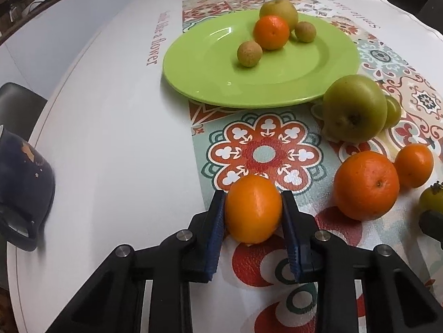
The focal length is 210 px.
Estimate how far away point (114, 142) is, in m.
0.170
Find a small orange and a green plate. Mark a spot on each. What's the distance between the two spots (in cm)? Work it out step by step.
Small orange: at (253, 209), depth ≈ 9.7 cm
Green plate: at (220, 78), depth ≈ 19.6 cm
Difference across the image ≈ 9.9 cm
Depth difference = 19.6 − 9.7 = 9.9 cm
Distance = √(difference across the image² + depth difference²) = √(9.9² + 9.9²) = 14.0 cm
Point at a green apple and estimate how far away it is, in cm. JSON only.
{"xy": [354, 113], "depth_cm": 12.2}
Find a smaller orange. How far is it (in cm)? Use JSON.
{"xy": [414, 166], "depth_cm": 10.7}
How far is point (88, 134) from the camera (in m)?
0.180
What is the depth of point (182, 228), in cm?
12.2
